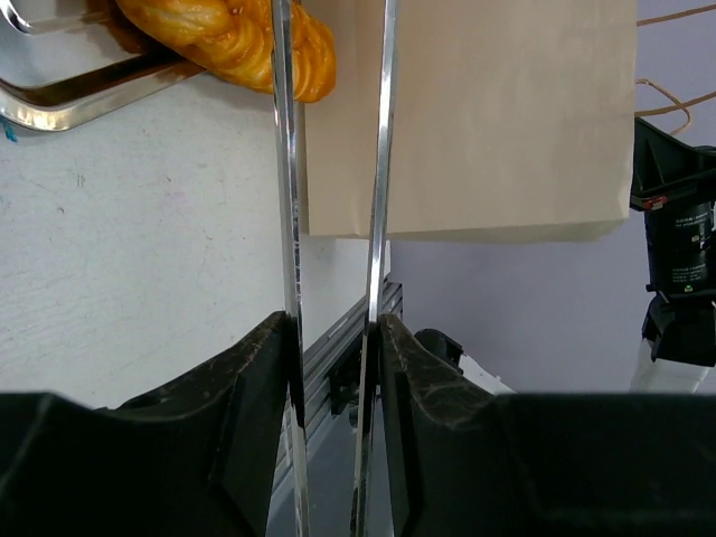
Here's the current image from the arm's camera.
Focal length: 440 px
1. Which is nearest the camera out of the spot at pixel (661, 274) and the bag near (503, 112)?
the bag near (503, 112)
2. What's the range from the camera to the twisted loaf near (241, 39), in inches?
approximately 11.1 in
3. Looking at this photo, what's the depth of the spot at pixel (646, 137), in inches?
approximately 17.0 in
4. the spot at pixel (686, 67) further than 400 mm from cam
yes
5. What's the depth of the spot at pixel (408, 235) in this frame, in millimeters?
approximately 456 mm
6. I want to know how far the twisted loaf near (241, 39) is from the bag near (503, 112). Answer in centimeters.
approximately 24.2 cm
